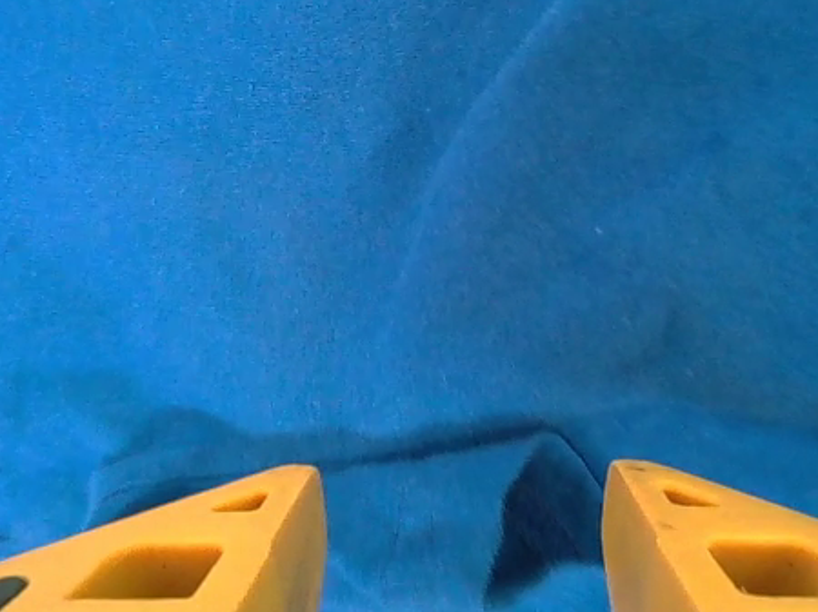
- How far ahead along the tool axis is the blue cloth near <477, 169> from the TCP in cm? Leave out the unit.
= 4.9
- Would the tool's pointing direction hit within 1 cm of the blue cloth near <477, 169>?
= No.
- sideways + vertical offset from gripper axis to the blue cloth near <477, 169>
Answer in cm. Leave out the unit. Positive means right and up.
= [0.2, 2.8]
